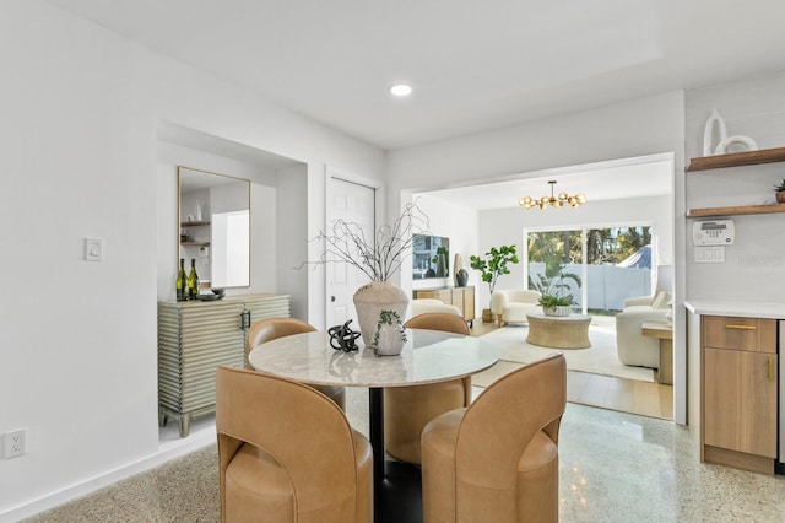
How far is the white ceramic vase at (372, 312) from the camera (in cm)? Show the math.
Endpoints: (372, 281), (372, 347)
Physical span ≈ 30.6 cm
Span in the image = 347 − 281 = 66 px
Focal length ≈ 400 px
Distance from the camera = focal length × physical span / span in the image = 400 × 30.6 / 66 = 185.5 cm
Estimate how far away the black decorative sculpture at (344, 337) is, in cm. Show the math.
Endpoints: (327, 333), (360, 333)
Physical span ≈ 15.4 cm
Span in the image = 360 − 327 = 33 px
Distance from the camera = focal length × physical span / span in the image = 400 × 15.4 / 33 = 186.7 cm
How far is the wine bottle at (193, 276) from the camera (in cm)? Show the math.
Endpoints: (192, 258), (192, 299)
Physical span ≈ 30.1 cm
Span in the image = 299 − 258 = 41 px
Distance from the camera = focal length × physical span / span in the image = 400 × 30.1 / 41 = 293.7 cm
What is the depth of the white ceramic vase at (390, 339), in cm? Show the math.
Endpoints: (389, 323), (389, 356)
Physical span ≈ 14.1 cm
Span in the image = 356 − 323 = 33 px
Distance from the camera = focal length × physical span / span in the image = 400 × 14.1 / 33 = 170.9 cm
